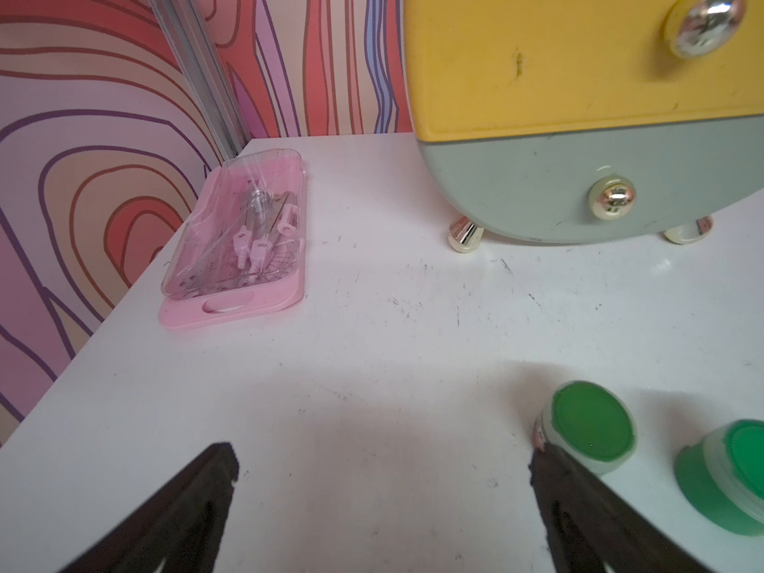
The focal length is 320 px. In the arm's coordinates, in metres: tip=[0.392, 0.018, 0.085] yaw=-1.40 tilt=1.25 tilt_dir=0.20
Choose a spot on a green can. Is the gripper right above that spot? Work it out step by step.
Green can: at (753, 476)
Where the gripper would land: (399, 519)
Error right in the image ≈ 0.134 m
Error up in the image ≈ 0.003 m
Image right, in the arm's axes = (cos(yaw), sin(yaw)) = (cos(-1.40), sin(-1.40)) = (0.170, -0.985)
Image up, in the arm's axes = (-sin(yaw), cos(yaw)) = (0.985, 0.170)
Move = error right × image right + error up × image up = 0.134 × (0.170, -0.985) + 0.003 × (0.985, 0.170) = (0.026, -0.131) m
New position = tip + move = (0.392, 0.018) + (0.026, -0.131) = (0.418, -0.113) m
Distance to move = √(0.026² + (-0.131)²) = 0.134 m
Lined up (within 0.02 m)? 0.134 ≥ 0.02, so no
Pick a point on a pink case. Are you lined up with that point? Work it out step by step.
Pink case: at (253, 192)
Where the gripper would land: (399, 519)
Error right in the image ≈ -0.136 m
Error up in the image ≈ 0.259 m
Image right, in the arm's axes = (cos(yaw), sin(yaw)) = (cos(-1.40), sin(-1.40)) = (0.170, -0.985)
Image up, in the arm's axes = (-sin(yaw), cos(yaw)) = (0.985, 0.170)
Move = error right × image right + error up × image up = -0.136 × (0.170, -0.985) + 0.259 × (0.985, 0.170) = (0.232, 0.178) m
New position = tip + move = (0.392, 0.018) + (0.232, 0.178) = (0.624, 0.196) m
Distance to move = √(0.232² + 0.178²) = 0.292 m
Lined up (within 0.02 m)? 0.292 ≥ 0.02, so no
